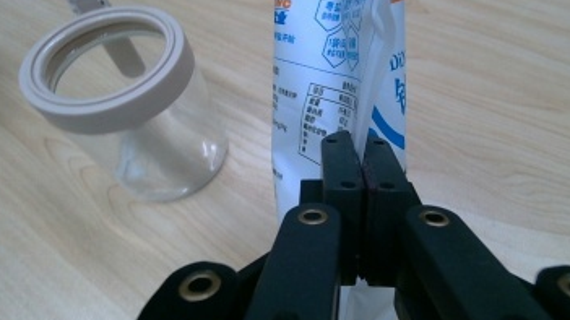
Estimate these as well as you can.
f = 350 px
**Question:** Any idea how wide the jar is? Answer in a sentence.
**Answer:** For the jar, the width is 3.0 inches.

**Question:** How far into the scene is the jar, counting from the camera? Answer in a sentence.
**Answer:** The jar is at a depth of 12.1 inches.

